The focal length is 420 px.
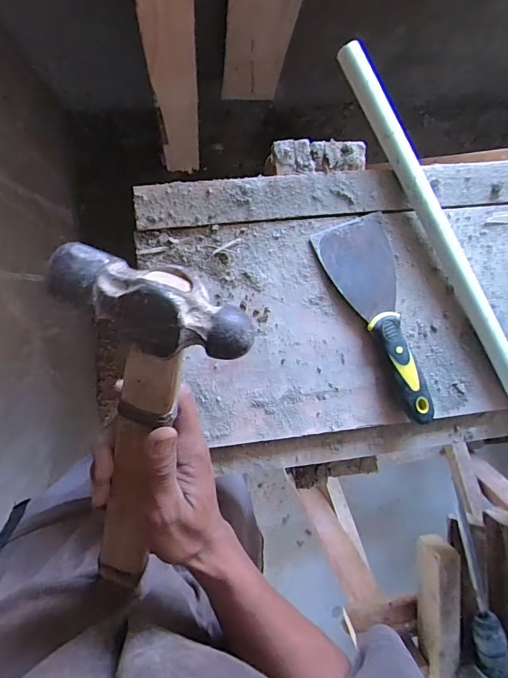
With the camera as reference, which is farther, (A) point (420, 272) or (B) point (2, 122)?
(B) point (2, 122)

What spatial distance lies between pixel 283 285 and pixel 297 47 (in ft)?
3.801

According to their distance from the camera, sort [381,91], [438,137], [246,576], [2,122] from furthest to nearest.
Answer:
[438,137] → [2,122] → [381,91] → [246,576]

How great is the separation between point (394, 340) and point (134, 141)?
1.168m

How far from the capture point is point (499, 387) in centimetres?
41.7

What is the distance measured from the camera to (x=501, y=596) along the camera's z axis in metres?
0.623

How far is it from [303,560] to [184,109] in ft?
4.715

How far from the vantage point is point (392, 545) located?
132.0 centimetres

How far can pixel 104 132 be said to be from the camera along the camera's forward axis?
1208 mm

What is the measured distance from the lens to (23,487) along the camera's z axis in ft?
2.496

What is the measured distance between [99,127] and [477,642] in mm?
1428

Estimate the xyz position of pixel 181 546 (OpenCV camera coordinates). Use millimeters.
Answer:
(-48, 137, 275)

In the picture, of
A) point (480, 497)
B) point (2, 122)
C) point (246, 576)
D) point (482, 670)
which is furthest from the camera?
point (480, 497)

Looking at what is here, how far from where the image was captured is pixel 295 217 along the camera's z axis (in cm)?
38.6

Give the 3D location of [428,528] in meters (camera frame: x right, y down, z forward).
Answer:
(0.509, 0.554, 1.215)

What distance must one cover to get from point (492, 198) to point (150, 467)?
396 mm

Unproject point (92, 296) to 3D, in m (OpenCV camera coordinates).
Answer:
(-0.082, -0.021, 0.212)

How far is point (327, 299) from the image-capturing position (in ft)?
1.286

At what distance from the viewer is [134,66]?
44.67 inches

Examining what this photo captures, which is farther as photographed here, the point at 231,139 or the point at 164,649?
the point at 231,139

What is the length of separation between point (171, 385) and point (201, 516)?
3.97 inches

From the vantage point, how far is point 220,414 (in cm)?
38.8

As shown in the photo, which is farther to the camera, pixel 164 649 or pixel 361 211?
pixel 361 211
